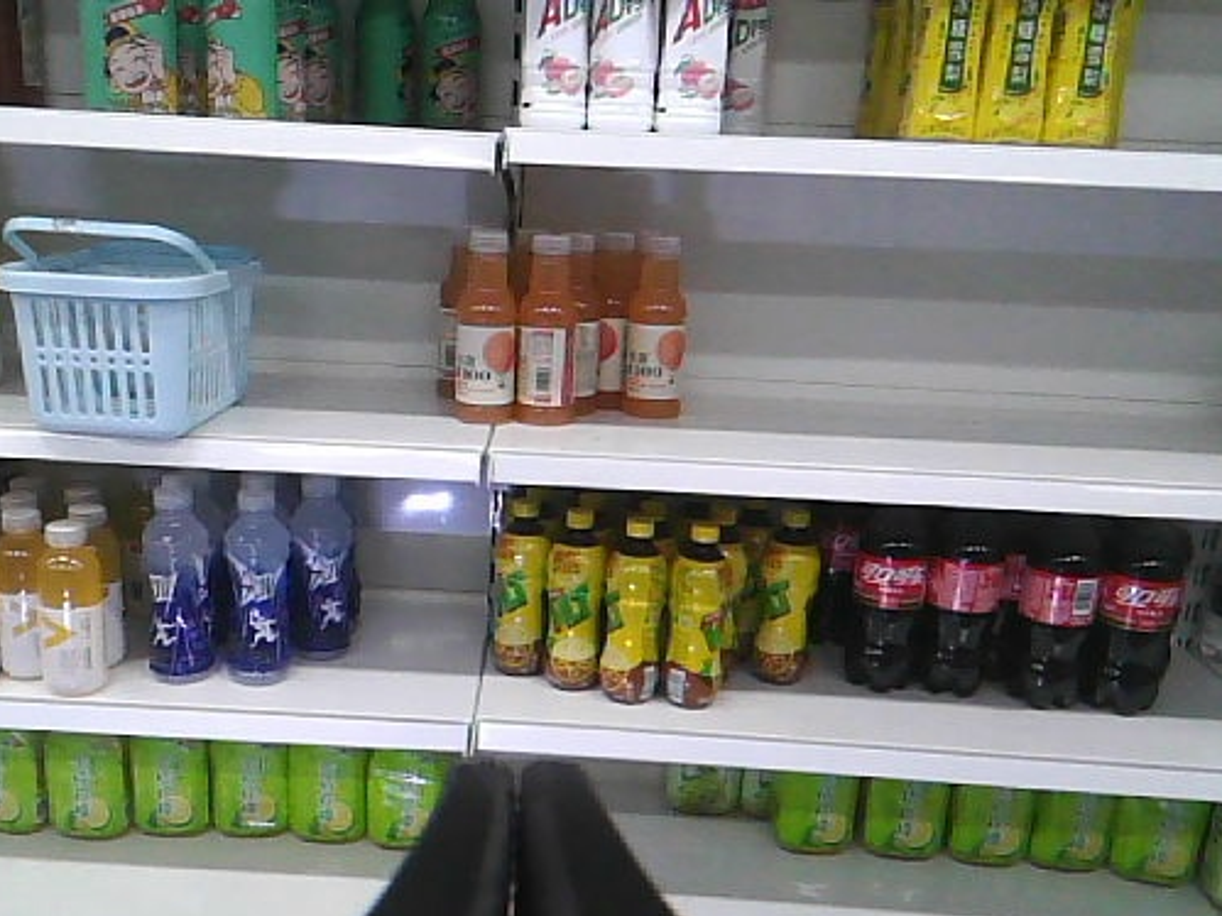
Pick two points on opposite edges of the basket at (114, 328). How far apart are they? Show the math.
Real size ≈ 23.5 cm
Edges: (15, 323), (245, 336)
Apparent size = sqrt((245 - 15)^2 + (336 - 323)^2) = 230 px
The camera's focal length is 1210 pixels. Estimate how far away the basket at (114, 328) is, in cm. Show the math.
Distance from the camera = focal length * real size / apparent size = 1210 * 23.5 / 230 = 123.6 cm
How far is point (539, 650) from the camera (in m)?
1.393
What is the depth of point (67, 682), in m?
1.296
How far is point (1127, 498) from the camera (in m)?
1.158
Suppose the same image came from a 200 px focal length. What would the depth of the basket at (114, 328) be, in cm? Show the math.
Distance from the camera = focal length * real size / apparent size = 200 * 23.5 / 230 = 20.4 cm
